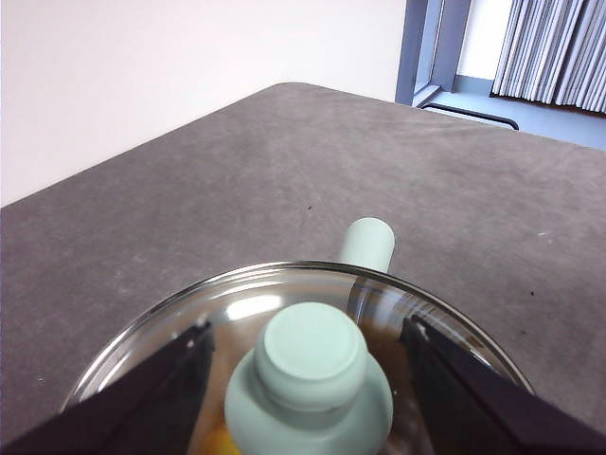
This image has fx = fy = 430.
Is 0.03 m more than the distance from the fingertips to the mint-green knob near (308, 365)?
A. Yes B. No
A
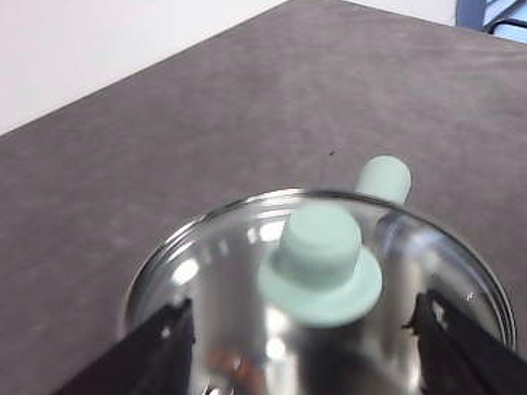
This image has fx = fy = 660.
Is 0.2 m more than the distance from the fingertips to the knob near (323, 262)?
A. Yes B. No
A
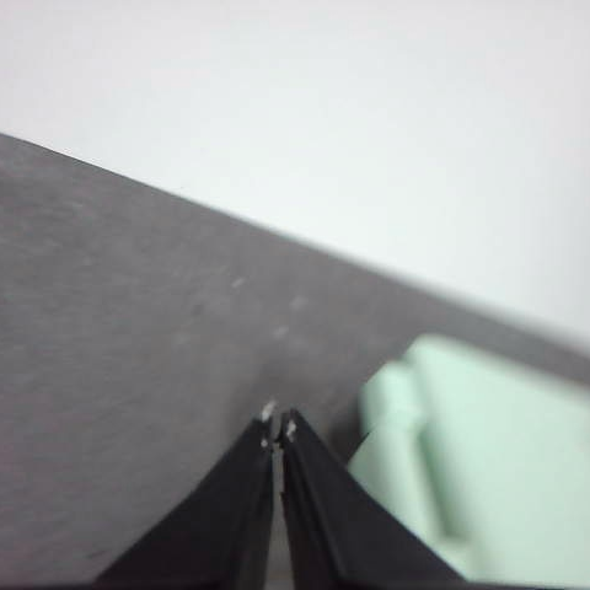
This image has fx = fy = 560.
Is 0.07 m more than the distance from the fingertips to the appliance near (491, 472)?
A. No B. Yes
A
